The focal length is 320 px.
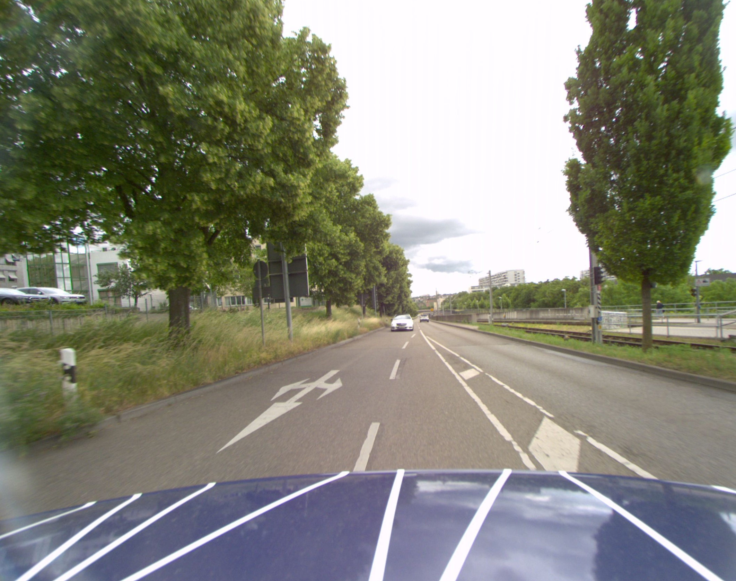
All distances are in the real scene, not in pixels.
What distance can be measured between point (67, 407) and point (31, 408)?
0.66 metres

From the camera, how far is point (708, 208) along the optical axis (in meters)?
7.16

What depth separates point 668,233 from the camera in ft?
23.9

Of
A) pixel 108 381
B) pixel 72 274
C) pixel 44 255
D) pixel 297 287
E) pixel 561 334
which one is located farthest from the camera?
pixel 72 274

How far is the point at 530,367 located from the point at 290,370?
695 centimetres

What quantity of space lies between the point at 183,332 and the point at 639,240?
41.7 feet

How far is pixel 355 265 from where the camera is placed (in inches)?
858

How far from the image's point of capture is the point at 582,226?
8.97m

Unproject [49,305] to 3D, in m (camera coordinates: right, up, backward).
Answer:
(-18.93, -1.06, -21.20)

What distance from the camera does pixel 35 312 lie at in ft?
66.5

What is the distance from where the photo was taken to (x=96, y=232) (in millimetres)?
7049

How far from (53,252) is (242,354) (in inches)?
162

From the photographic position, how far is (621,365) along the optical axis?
23.3ft

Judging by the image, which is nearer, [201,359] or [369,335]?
[201,359]

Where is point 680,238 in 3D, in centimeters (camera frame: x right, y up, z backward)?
(791, 133, -725)

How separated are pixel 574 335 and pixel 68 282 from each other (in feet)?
210

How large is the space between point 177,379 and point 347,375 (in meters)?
3.72

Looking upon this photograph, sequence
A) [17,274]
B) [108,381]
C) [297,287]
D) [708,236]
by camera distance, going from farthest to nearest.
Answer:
[17,274] > [297,287] > [708,236] > [108,381]

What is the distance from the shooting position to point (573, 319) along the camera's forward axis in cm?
3124

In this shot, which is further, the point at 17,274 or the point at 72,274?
the point at 17,274

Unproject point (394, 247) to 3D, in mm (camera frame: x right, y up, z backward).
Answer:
(3141, 4617, -34583)

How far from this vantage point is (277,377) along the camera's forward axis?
8665mm

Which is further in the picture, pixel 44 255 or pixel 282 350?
pixel 282 350
